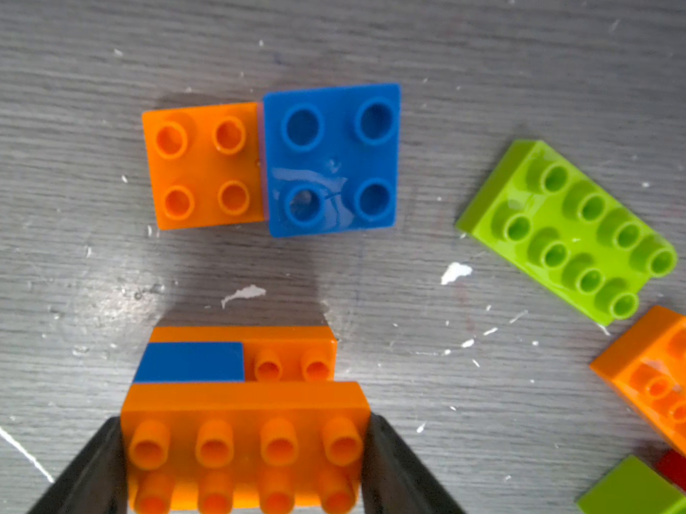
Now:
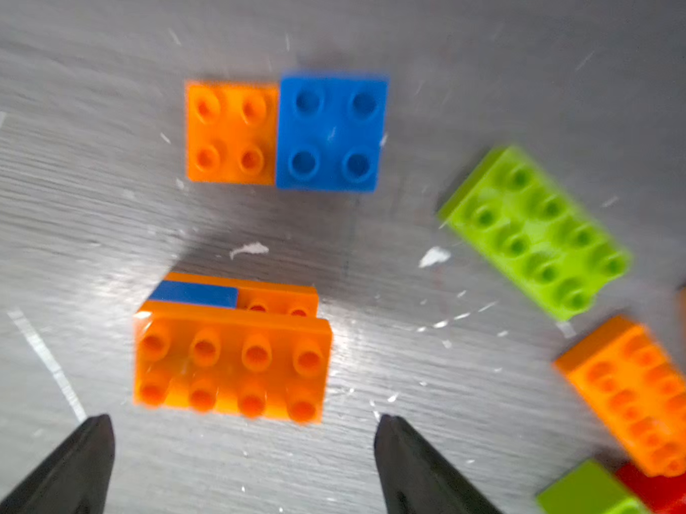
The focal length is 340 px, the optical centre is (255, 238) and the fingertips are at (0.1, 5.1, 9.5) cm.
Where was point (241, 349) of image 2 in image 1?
[259, 440]
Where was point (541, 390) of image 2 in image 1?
[579, 394]
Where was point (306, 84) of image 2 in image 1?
[299, 102]
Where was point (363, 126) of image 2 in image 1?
[377, 146]
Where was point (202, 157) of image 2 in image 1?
[172, 201]
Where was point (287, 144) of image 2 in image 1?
[281, 181]
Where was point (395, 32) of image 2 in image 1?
[391, 20]
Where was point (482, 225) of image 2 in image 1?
[516, 235]
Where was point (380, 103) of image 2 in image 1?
[395, 115]
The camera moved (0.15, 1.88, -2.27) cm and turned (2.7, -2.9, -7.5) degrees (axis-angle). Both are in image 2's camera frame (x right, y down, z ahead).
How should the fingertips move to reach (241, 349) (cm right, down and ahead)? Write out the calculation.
Same point in image 1: (259, 440)
Lens distortion: small
With the camera's turn undone = (259, 440) rotated by (-2.7, 2.9, 7.5) degrees = (248, 462)
Parallax in y = 462 - 349 = 113 px
Pixels from centre = 462 - 238 = 224 px
Depth = (focal length * move down - pixels from centre * move ahead) / parallax = (340 * 1.88 - 224 * (-2.27)) / 113 = (639.2 - (-508.48)) / 113 = 1147.68 / 113 = 10.2 cm
Right of the camera ~ -0.4 cm
Down from the camera ~ 3.1 cm
From the fingertips = (right, down, depth) - fingertips = (-0.4, 3.1, 10.2) - (0.1, 5.1, 9.5) = (-0.5, -2.0, 0.7) cm
Would closing now pinch that exact spot? maybe
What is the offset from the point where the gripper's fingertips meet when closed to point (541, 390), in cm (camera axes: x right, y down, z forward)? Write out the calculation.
Same point in image 1: (579, 394)
Lens distortion: small
With the camera's turn undone = (579, 394) rotated by (-2.7, 2.9, 7.5) degrees = (596, 468)
Parallax in y = 468 - 390 = 78 px
Pixels from centre = 468 - 238 = 230 px
Depth = (focal length * move down - pixels from centre * move ahead) / parallax = (340 * 1.88 - 230 * (-2.27)) / 78 = (639.2 - (-522.1)) / 78 = 1161.3 / 78 = 14.9 cm
Right of the camera ~ 12.6 cm
Down from the camera ~ 6.3 cm
From the fingertips = (right, down, depth) - fingertips = (12.6, 6.3, 14.9) - (0.1, 5.1, 9.5) = (12.5, 1.2, 5.4) cm
Would closing now pinch that exact spot? no
